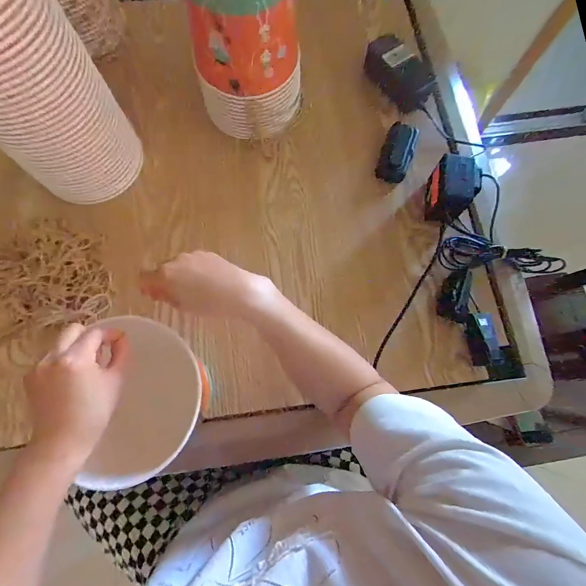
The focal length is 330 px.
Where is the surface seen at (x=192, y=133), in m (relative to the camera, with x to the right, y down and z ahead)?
(-0.176, -0.280, 0.582)

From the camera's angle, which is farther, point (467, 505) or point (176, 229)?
point (176, 229)

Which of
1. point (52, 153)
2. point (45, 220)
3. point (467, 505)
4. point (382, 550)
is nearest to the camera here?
point (467, 505)

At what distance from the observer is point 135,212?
1.727ft

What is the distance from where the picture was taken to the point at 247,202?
1.768 feet

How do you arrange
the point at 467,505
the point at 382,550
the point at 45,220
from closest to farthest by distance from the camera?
the point at 467,505 → the point at 382,550 → the point at 45,220

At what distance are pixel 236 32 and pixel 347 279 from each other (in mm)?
354

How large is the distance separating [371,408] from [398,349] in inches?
7.15

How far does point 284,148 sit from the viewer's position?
1.870ft

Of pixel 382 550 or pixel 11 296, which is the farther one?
pixel 11 296

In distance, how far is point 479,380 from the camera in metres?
0.47

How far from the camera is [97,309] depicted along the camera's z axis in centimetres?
47.4

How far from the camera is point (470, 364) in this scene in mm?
472

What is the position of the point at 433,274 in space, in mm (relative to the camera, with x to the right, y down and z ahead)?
(210, -27, 494)

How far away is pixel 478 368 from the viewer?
46.9 cm

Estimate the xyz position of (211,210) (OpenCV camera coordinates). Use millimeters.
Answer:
(-131, -133, 532)

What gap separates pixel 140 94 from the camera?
58.9cm

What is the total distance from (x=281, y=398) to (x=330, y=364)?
11.8 cm

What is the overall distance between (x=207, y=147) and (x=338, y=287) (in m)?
0.33

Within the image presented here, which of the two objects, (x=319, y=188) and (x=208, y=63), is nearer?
(x=208, y=63)

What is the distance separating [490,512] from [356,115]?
63.2 centimetres

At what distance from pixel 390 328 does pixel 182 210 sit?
0.37 meters

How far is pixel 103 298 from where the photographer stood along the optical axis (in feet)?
1.57
